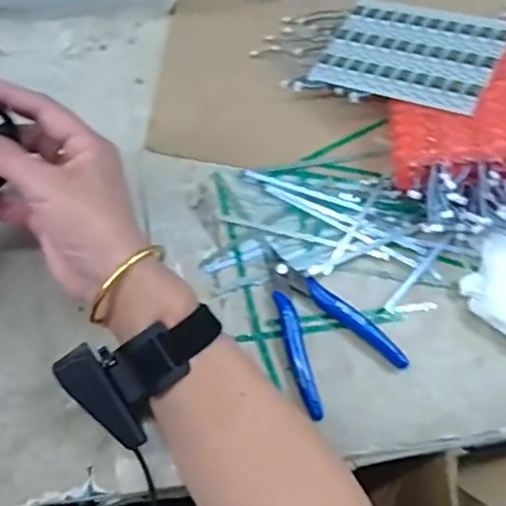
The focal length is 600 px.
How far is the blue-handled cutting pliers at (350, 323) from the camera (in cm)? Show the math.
Edge pixels: (263, 245), (407, 366)
True size across the view ≈ 13.3 cm
Apparent size = √((407 − 263)² + (366 − 245)²) = 188 px
Distance = focal length × true size ÷ apparent size = 600 × 13.3 ÷ 188 = 42.4 cm
